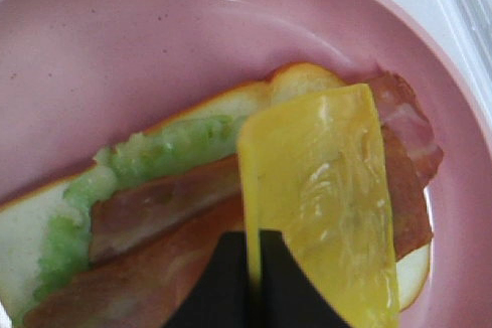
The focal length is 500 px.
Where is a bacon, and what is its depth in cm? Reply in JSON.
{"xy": [397, 106], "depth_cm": 17.7}
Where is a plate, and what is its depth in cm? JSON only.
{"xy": [101, 42], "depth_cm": 16.5}
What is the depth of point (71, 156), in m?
0.17
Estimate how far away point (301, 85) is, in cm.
16.5
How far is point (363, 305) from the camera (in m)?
0.16
